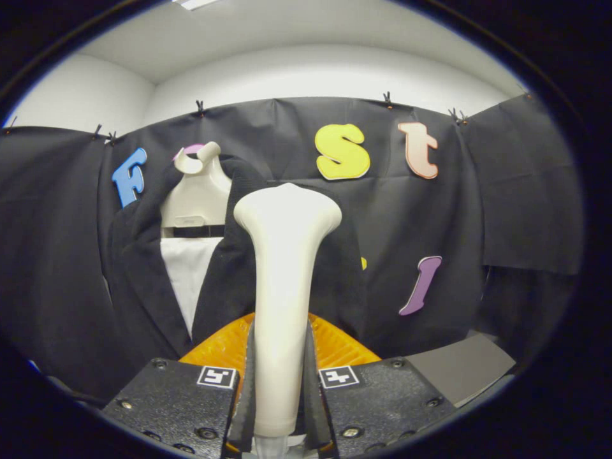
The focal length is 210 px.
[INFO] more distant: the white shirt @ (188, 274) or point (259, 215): The white shirt @ (188, 274)
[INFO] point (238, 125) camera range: 0.691 metres
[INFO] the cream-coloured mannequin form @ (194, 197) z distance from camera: 0.249 metres
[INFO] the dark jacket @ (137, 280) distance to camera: 0.205 metres
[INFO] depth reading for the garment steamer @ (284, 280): 0.118 metres
